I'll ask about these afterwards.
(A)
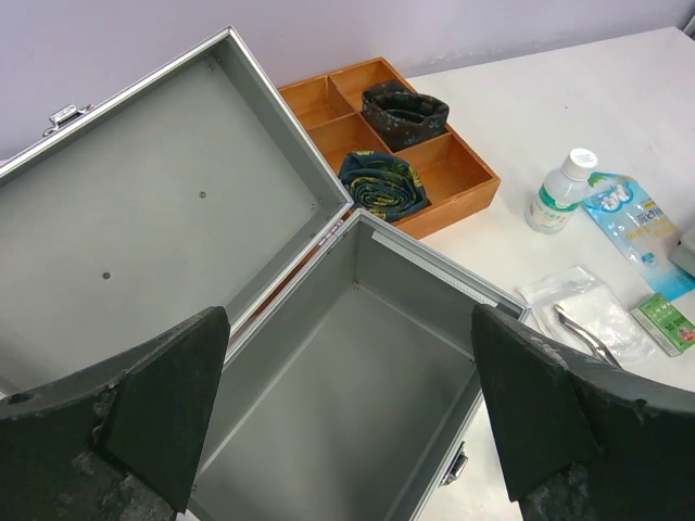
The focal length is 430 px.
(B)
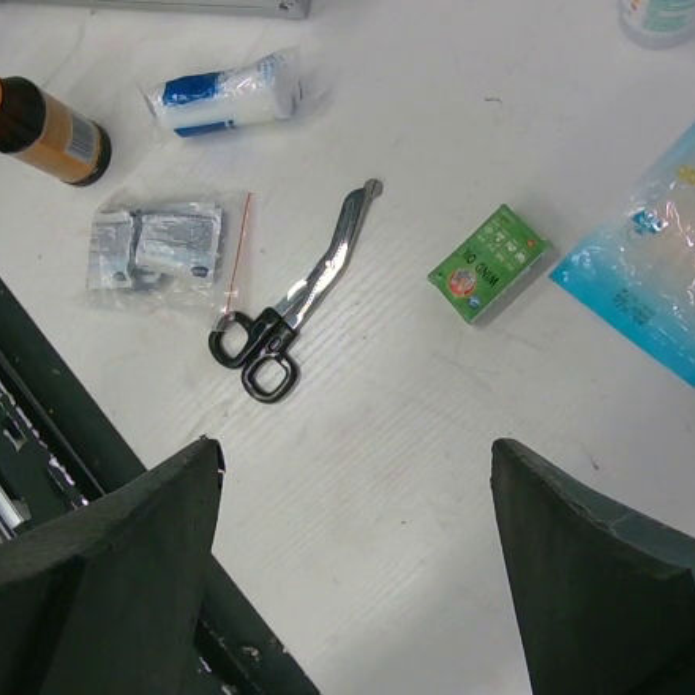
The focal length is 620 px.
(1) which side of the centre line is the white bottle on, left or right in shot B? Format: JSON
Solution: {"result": "right"}
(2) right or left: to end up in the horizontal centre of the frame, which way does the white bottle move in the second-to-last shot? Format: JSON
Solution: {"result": "left"}
